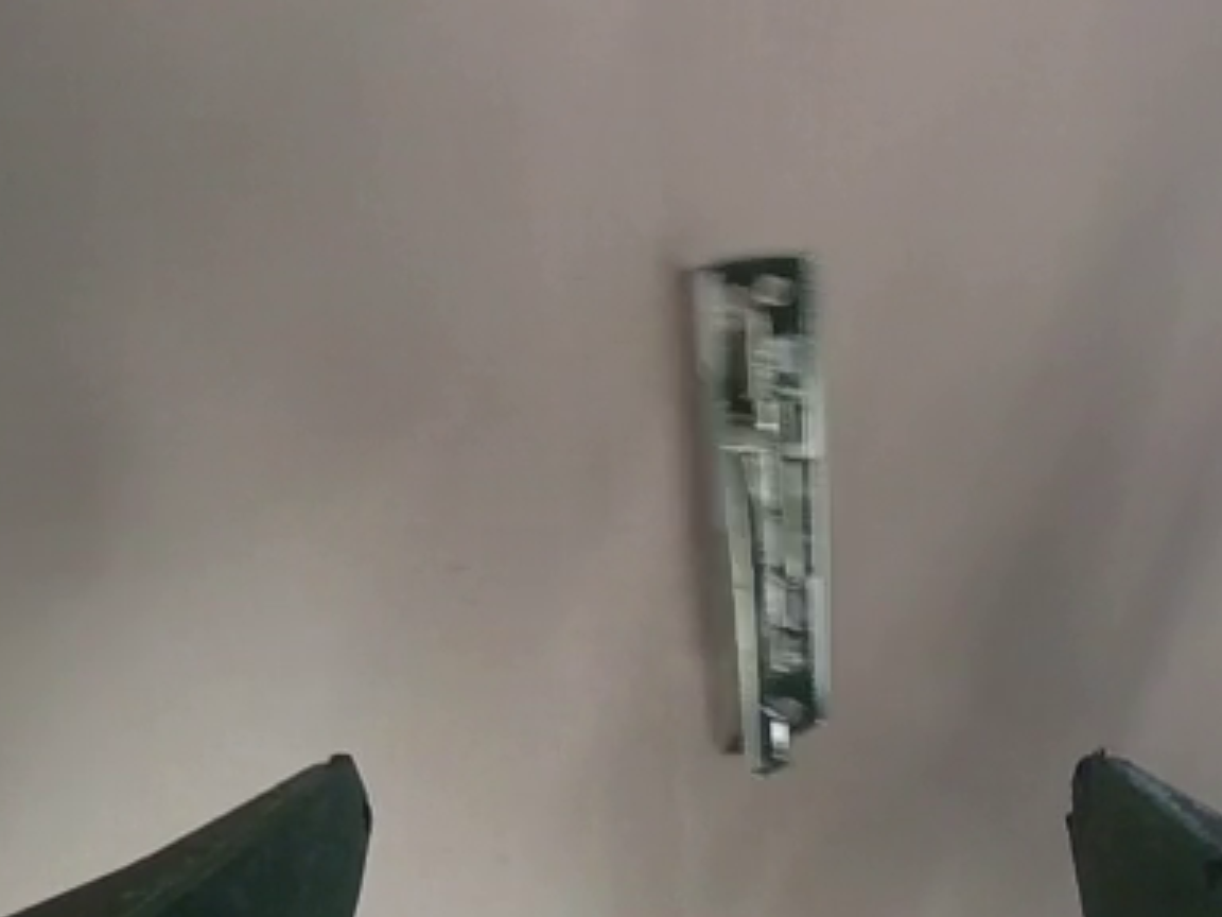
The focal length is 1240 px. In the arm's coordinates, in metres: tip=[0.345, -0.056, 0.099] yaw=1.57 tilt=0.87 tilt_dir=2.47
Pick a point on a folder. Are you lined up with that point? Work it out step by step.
Folder: pixel (237, 342)
Where the gripper would land if lowered straight down: (433, 660)
Error right in the image ≈ -0.028 m
Error up in the image ≈ 0.053 m
Image right, in the arm's axes = (cos(yaw), sin(yaw)) = (cos(1.57), sin(1.57)) = (0.001, 1.000)
Image up, in the arm's axes = (-sin(yaw), cos(yaw)) = (-1.000, 0.001)
Move = error right × image right + error up × image up = -0.028 × (0.001, 1.000) + 0.053 × (-1.000, 0.001) = (-0.053, -0.028) m
Target = tip + move = (0.345, -0.056) + (-0.053, -0.028) = (0.292, -0.084) m
Length of the move = √((-0.053)² + (-0.028)²) = 0.060 m
Lined up (within 0.02 m)? 0.060 ≥ 0.02, so no
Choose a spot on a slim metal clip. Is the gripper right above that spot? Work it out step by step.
Slim metal clip: pixel (762, 520)
Where the gripper would land if lowered straight down: (433, 660)
Error right in the image ≈ 0.073 m
Error up in the image ≈ 0.017 m
Image right, in the arm's axes = (cos(yaw), sin(yaw)) = (cos(1.57), sin(1.57)) = (0.001, 1.000)
Image up, in the arm's axes = (-sin(yaw), cos(yaw)) = (-1.000, 0.001)
Move = error right × image right + error up × image up = 0.073 × (0.001, 1.000) + 0.017 × (-1.000, 0.001) = (-0.017, 0.073) m
Target = tip + move = (0.345, -0.056) + (-0.017, 0.073) = (0.328, 0.017) m
Length of the move = √((-0.017)² + 0.073²) = 0.075 m
Lined up (within 0.02 m)? 0.075 ≥ 0.02, so no
